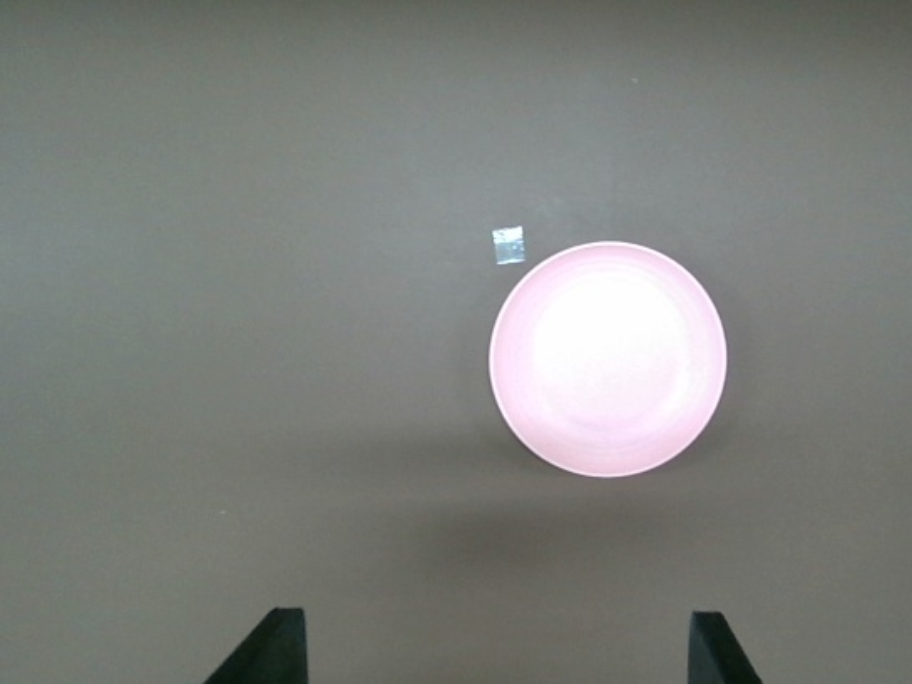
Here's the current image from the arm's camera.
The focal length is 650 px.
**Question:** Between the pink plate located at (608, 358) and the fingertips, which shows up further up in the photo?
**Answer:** The pink plate located at (608, 358)

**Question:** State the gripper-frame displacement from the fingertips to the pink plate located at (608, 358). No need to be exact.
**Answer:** Right 67 mm; up 46 mm; forward 397 mm

